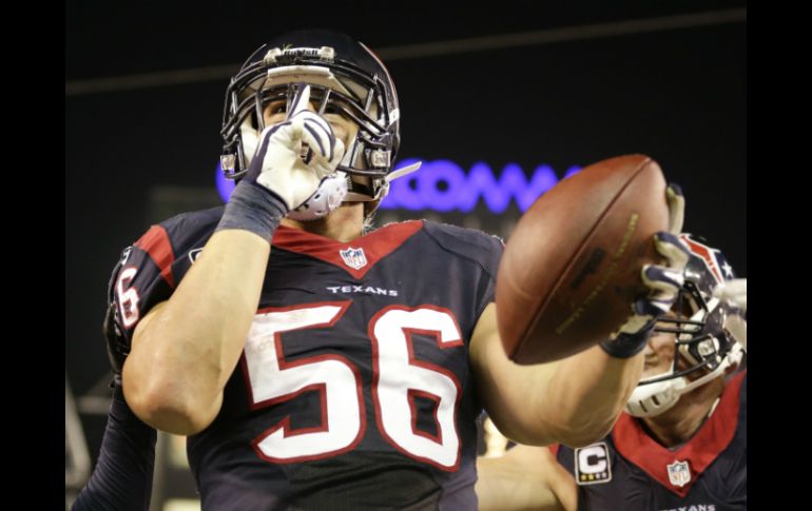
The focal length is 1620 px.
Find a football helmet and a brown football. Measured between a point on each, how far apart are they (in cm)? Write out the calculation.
Football helmet: at (330, 94), depth: about 217.6 cm
Brown football: at (580, 258), depth: about 182.4 cm
Offset in the image plane: about 37.0 cm
Depth offset = 217.6 - 182.4 = 35.2 cm
Distance = sqrt(offset in the image plane^2 + depth offset^2) = sqrt(37.0^2 + 35.2^2) = 51.1 cm
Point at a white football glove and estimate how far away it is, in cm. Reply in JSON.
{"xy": [656, 283], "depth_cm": 179.1}
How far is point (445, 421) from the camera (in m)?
2.033
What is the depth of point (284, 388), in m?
1.997
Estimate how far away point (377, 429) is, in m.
1.984
